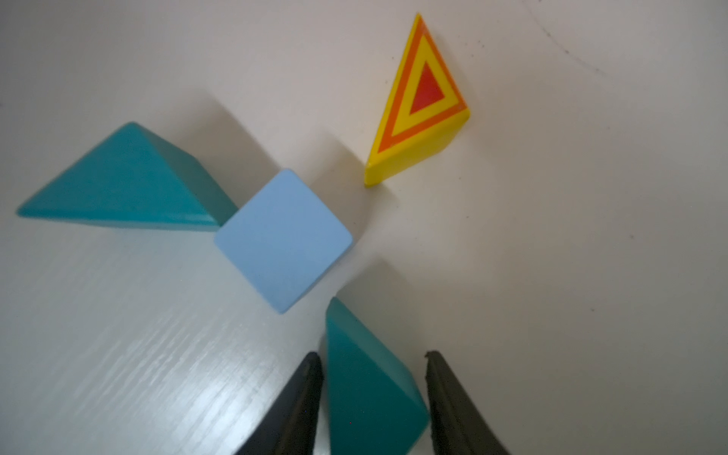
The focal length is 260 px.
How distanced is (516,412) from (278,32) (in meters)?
0.18

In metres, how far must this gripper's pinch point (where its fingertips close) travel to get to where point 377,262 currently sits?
0.04

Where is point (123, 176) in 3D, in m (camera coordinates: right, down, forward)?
(-0.073, -0.014, 0.077)

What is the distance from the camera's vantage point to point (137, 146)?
0.08 m

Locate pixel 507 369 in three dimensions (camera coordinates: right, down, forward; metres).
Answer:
(0.058, 0.056, 0.106)

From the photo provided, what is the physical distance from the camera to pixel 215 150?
0.11 meters

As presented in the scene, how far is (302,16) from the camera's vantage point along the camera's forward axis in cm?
11.8

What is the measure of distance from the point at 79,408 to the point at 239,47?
14.4cm

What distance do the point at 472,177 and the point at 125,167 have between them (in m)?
0.13

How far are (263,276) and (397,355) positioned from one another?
6.2 cm

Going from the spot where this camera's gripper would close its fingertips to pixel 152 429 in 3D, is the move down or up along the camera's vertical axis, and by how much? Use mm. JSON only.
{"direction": "down", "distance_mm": 18}

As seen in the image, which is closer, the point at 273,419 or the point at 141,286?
the point at 273,419

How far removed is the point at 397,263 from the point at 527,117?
0.09 metres

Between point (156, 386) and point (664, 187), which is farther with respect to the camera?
point (664, 187)

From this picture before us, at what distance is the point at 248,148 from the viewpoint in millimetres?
107

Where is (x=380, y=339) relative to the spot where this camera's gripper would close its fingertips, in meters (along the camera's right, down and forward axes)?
(0.005, -0.007, 0.008)

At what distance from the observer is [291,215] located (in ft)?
0.25

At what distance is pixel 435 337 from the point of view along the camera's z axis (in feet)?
0.34

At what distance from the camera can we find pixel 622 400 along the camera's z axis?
108 mm

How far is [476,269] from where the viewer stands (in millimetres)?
110

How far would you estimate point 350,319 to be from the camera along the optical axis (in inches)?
3.68

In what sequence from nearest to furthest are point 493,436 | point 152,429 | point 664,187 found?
1. point 493,436
2. point 152,429
3. point 664,187

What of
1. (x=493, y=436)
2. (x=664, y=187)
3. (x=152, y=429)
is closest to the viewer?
(x=493, y=436)

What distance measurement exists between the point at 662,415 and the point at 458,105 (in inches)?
5.89

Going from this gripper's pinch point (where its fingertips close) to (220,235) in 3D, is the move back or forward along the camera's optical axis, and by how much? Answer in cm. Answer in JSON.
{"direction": "back", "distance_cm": 2.1}

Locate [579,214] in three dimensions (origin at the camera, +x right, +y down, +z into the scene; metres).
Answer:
(0.098, -0.004, 0.117)

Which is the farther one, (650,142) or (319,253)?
(650,142)
